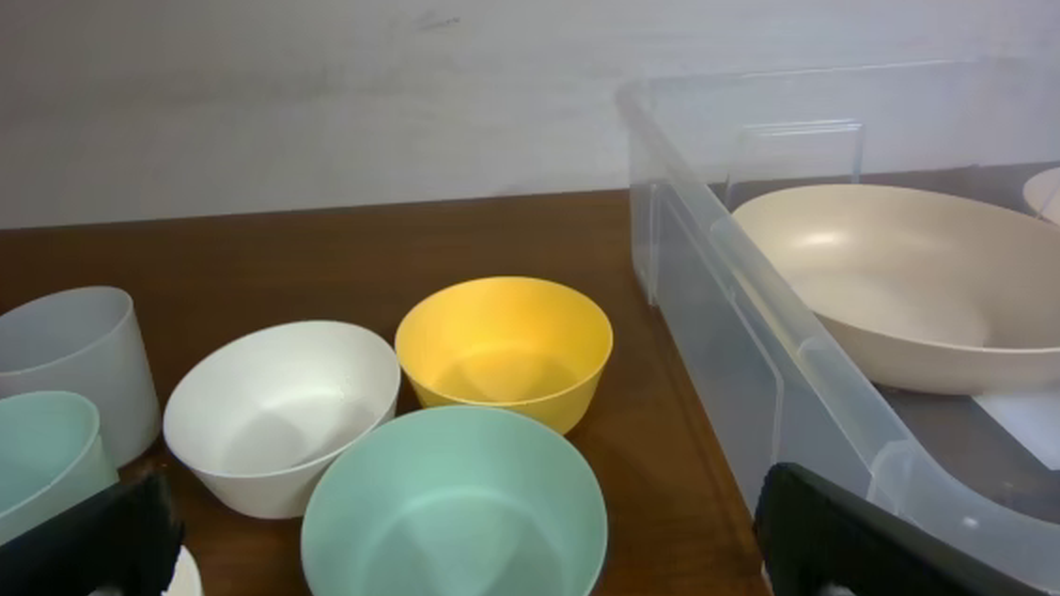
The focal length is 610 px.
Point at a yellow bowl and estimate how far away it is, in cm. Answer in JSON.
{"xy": [506, 339], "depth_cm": 39.8}
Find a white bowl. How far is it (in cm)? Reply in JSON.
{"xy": [290, 393], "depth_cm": 36.5}
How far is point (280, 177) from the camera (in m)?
0.611
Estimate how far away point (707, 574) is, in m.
0.258
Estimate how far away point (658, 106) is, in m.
0.436
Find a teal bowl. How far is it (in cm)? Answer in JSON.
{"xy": [453, 534], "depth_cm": 28.0}
